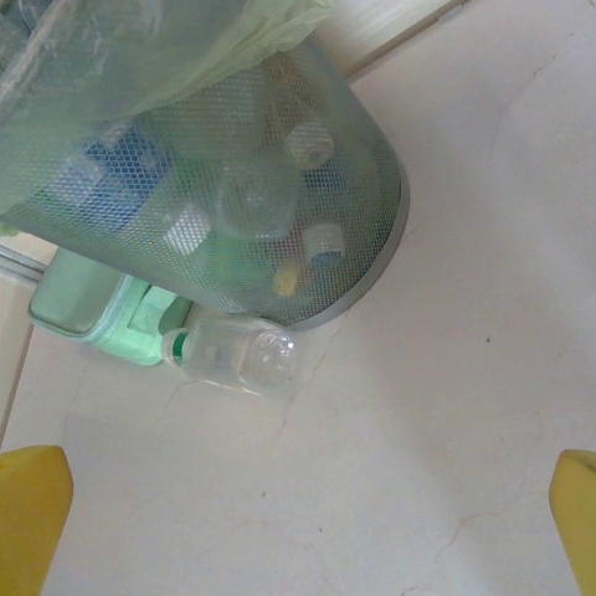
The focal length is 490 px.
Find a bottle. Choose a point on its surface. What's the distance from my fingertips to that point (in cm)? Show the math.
Where the fingertips would meet: pixel (311, 472), depth ≈ 9.4 cm
Bottle: pixel (236, 353), depth ≈ 38.9 cm
Ahead = object depth − fingertip depth = 38.9 − 9.4 = 29.5 cm
Right of the fingertips ≈ -5.5 cm
Down from the fingertips ≈ 1.0 cm
Straight-line distance = √(ahead² + right² + down²) = √(29.5² + (-5.5)² + 1.0²) = 30.0 cm
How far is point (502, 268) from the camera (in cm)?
33.9
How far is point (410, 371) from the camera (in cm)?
35.3
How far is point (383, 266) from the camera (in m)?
0.404
